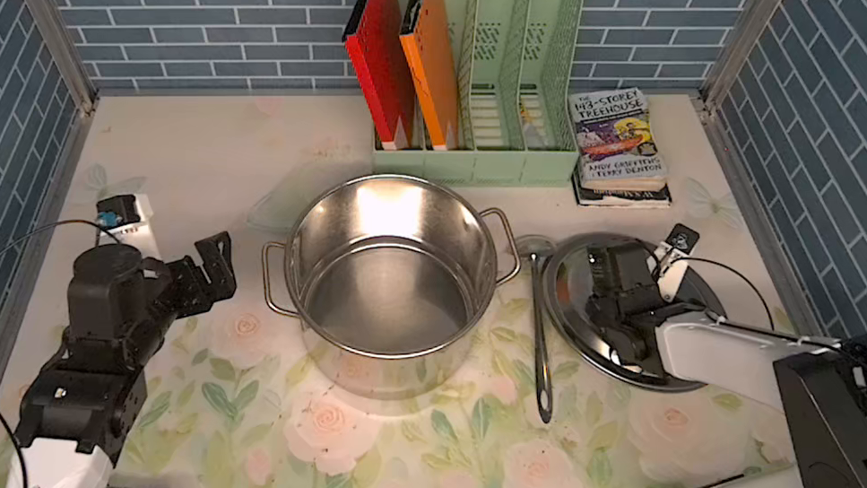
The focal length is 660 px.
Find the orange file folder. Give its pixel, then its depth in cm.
(423, 31), 90.5 cm
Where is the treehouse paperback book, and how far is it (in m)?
(618, 152), 1.087 m
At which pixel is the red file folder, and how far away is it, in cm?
(373, 35), 90.2 cm
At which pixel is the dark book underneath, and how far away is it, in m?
(661, 194), 1.067 m
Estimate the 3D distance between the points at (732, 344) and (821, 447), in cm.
12.1
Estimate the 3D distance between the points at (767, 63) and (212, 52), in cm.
96.2
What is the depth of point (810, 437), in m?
0.470
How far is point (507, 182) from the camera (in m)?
1.085
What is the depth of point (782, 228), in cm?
109.4
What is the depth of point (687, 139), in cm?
118.9
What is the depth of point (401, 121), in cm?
106.7
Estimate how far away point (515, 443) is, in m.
0.840
